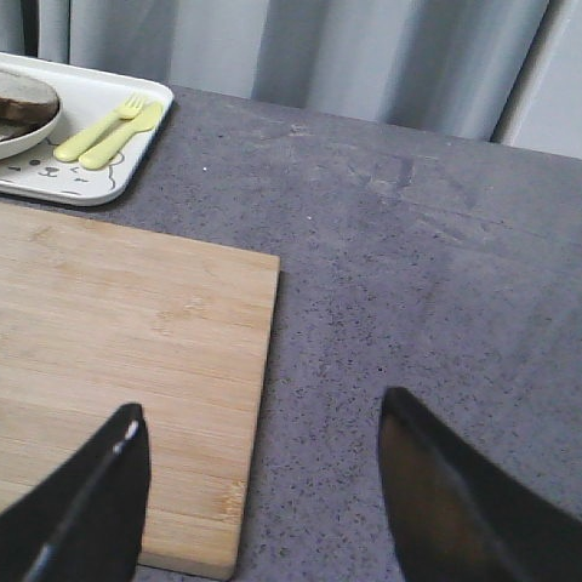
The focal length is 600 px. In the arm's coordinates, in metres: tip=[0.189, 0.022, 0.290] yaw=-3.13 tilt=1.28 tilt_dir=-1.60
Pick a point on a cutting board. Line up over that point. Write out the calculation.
Cutting board: at (24, 321)
Where the gripper would land: below the image
Offset right in the image ≈ -0.128 m
Offset up in the image ≈ 0.200 m
Image right, in the arm's axes = (cos(yaw), sin(yaw)) = (cos(-3.13), sin(-3.13)) = (-1.000, -0.012)
Image up, in the arm's axes = (-sin(yaw), cos(yaw)) = (0.012, -1.000)
Move = offset right × image right + offset up × image up = -0.128 × (-1.000, -0.012) + 0.200 × (0.012, -1.000) = (0.130, -0.198) m
Target = tip + move = (0.189, 0.022) + (0.130, -0.198) = (0.319, -0.176) m
Distance to move = √(0.130² + (-0.198)²) = 0.237 m
Already lined up (within 0.02 m)? 0.237 ≥ 0.02, so no
